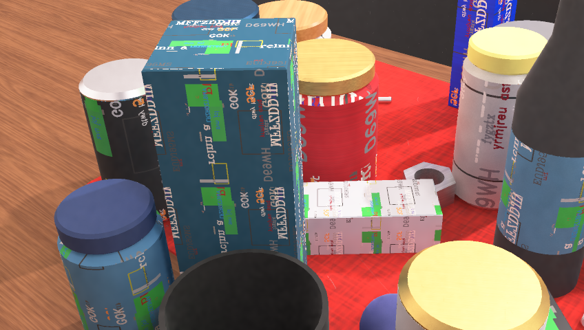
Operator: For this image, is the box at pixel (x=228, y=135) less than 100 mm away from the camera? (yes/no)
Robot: No.
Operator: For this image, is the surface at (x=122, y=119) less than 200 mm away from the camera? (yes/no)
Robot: No.
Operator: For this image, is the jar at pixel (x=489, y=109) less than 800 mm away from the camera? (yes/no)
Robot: Yes.
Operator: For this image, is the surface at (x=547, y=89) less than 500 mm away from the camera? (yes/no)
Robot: Yes.
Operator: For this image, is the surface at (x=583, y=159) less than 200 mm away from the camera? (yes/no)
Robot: No.
